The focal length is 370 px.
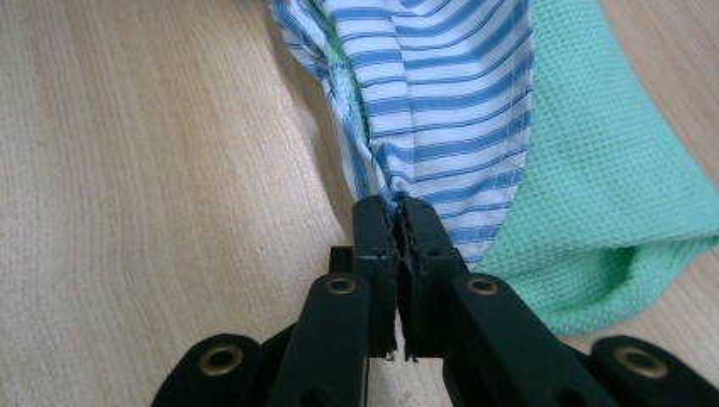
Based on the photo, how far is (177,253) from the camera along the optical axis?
0.111m

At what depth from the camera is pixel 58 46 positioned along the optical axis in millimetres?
125

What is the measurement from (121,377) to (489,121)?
0.128m

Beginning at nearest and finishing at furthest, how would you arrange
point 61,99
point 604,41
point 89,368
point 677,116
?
point 89,368 → point 61,99 → point 604,41 → point 677,116

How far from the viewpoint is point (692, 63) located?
185mm

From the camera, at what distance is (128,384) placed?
9.8 centimetres

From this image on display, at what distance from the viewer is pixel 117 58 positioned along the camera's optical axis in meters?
0.128

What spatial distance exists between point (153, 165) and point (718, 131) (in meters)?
0.242

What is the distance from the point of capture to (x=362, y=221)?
0.083 meters

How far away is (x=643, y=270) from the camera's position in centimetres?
10.7

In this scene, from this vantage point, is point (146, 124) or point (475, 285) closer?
point (475, 285)

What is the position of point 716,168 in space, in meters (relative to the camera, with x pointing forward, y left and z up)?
(0.165, -0.160, 0.015)

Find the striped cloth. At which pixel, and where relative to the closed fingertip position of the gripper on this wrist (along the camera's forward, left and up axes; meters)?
[441, 94], offset (0.008, -0.018, 0.042)

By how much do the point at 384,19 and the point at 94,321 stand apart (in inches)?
4.82

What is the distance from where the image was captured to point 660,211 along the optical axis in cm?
12.2

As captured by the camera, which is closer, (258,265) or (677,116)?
(258,265)

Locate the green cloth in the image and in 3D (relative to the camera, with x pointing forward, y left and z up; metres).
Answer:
(611, 204), at (0.124, -0.086, 0.000)

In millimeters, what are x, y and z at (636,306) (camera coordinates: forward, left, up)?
(107, -82, -30)

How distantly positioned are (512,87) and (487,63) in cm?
1.5
